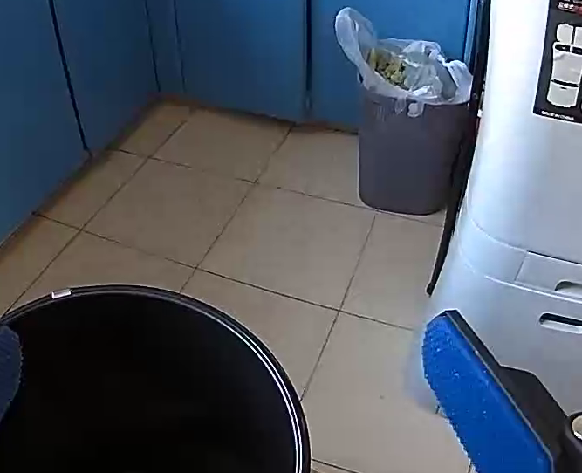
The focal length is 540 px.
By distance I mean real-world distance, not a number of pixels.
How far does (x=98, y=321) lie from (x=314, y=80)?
3.609 ft

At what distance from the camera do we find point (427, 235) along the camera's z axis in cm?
115.4

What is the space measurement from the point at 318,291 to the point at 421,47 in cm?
57.9

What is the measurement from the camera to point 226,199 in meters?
1.242

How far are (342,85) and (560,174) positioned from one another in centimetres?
87.2

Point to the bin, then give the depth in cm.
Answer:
(292, 417), 27.1 cm

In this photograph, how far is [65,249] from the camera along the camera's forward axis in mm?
1105

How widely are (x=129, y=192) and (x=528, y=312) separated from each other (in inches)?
37.28

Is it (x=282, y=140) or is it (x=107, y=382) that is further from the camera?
(x=282, y=140)

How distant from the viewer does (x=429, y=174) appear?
1117 millimetres

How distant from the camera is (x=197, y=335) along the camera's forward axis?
1.092 feet

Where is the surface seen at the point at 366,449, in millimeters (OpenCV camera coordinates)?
(126, 336, 799)

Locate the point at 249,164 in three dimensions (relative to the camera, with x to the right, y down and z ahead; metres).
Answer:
(-0.102, -0.180, 1.338)

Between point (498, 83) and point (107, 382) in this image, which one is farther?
point (498, 83)

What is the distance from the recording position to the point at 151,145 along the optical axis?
4.552ft

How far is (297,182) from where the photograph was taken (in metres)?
1.287

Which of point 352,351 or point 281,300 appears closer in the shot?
point 352,351

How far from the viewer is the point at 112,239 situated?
1135 millimetres
